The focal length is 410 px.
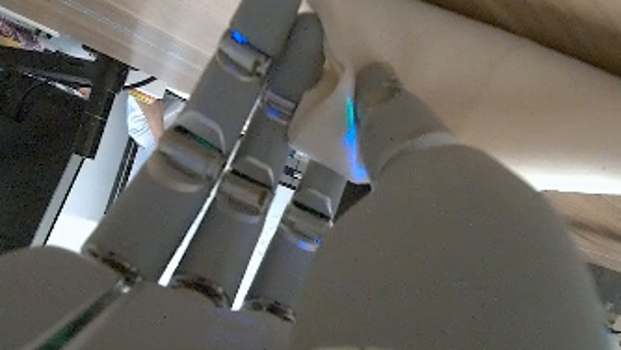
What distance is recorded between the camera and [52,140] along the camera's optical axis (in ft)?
2.85

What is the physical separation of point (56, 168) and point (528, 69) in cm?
91.8

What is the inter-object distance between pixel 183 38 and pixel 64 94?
26.15 inches

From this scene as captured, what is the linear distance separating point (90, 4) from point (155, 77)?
0.32 metres

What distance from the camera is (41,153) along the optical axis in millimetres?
869

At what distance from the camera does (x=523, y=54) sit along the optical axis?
12.6cm

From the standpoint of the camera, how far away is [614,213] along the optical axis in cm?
34.4

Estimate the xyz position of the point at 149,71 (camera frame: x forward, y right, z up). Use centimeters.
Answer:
(63.0, -22.9, 13.4)

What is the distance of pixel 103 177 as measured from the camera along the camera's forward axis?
6.818 feet

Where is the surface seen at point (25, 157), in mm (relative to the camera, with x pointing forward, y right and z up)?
(882, -571, 27)

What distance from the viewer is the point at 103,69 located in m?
0.70

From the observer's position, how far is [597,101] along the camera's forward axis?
121 mm

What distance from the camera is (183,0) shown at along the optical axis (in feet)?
0.88

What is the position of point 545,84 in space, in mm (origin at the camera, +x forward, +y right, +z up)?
(123, 72, 25)

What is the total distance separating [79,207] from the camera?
6.934 ft
